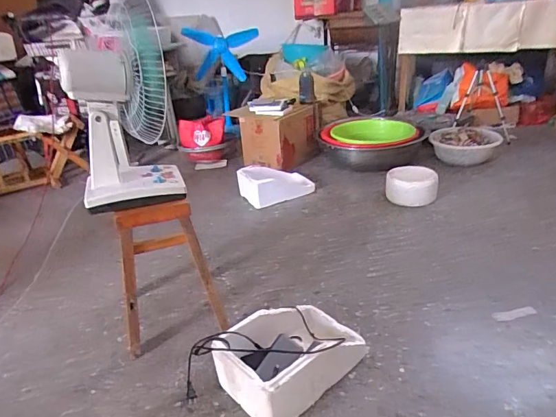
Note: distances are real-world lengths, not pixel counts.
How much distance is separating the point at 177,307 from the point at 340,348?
0.629 meters

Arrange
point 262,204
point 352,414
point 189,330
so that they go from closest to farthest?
point 352,414, point 189,330, point 262,204

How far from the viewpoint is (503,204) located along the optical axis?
1.901 m

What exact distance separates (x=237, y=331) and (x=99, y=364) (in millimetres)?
451

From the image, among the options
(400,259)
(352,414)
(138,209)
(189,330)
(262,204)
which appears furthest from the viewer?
(262,204)

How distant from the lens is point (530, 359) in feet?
3.422

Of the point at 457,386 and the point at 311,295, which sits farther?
the point at 311,295

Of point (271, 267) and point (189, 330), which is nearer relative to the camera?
point (189, 330)

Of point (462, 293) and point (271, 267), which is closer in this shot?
point (462, 293)

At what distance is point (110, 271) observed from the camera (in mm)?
1600

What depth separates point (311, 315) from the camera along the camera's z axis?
1.181 m

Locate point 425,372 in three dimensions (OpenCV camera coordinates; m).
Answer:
(0.373, 0.415, 1.020)

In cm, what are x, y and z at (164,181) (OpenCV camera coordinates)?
(-30.6, -7.2, 111.9)

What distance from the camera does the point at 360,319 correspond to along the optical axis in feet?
4.019

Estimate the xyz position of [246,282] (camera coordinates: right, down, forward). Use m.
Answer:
(-0.110, 0.265, 1.450)

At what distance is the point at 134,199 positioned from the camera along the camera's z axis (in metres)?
1.054

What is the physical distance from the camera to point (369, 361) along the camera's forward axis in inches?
42.06

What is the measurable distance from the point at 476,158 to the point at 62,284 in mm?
2174

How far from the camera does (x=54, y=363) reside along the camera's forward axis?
121.3cm

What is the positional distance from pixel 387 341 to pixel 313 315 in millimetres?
219

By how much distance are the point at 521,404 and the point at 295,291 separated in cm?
70.1

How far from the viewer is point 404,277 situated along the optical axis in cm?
139.4

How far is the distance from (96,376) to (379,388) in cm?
76.4
